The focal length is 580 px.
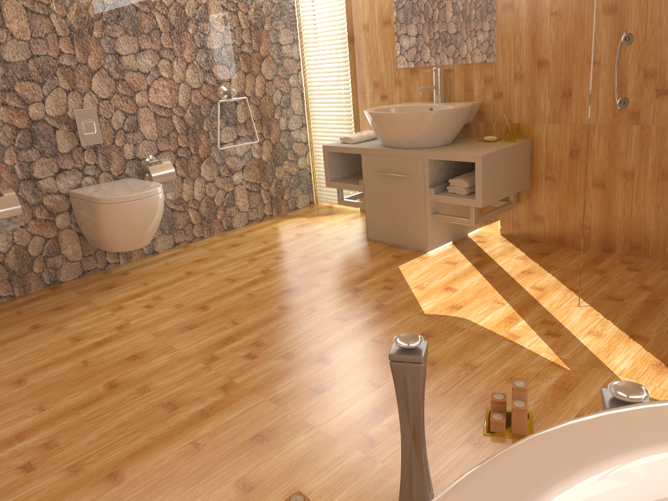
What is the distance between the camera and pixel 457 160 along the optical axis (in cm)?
294

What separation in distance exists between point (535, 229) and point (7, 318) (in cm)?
283

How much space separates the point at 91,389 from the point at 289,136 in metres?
2.57

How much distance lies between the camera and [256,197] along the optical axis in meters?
4.13

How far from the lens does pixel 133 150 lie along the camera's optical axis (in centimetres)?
343

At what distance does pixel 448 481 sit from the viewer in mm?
1527

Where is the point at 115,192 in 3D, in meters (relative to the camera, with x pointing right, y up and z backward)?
(-1.14, 0.30, -3.02)

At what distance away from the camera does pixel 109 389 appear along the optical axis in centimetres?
212

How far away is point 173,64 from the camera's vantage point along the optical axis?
351 centimetres

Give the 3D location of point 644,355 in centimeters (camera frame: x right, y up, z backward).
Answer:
(109, -37, -203)

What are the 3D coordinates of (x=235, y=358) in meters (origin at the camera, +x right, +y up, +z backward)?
(-0.39, -0.42, -2.27)

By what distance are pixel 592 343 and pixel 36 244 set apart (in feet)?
9.13

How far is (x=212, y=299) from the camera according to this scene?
287 cm

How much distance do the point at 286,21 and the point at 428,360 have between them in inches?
112

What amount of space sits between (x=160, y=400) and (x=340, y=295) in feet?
3.40

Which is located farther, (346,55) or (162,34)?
(346,55)

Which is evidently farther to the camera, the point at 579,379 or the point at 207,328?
the point at 207,328

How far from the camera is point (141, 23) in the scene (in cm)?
333

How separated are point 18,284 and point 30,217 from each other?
0.37 m

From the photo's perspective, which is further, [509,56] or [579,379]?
[509,56]

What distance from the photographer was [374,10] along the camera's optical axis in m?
3.66

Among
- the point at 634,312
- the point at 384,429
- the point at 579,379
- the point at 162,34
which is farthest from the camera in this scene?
the point at 162,34

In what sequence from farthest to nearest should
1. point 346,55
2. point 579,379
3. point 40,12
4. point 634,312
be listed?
point 346,55 > point 40,12 > point 634,312 > point 579,379
